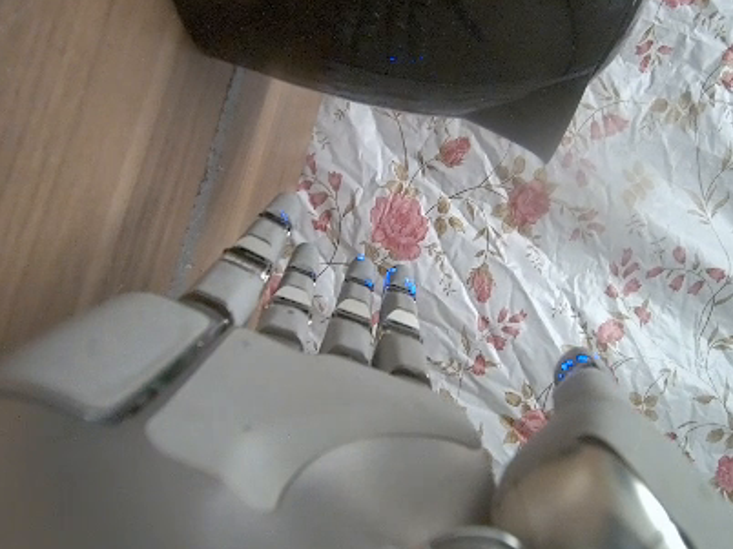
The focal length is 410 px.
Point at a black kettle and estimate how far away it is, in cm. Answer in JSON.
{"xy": [454, 17], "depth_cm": 17.2}
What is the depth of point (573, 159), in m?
0.537
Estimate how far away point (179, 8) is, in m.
0.184
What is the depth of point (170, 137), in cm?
20.8
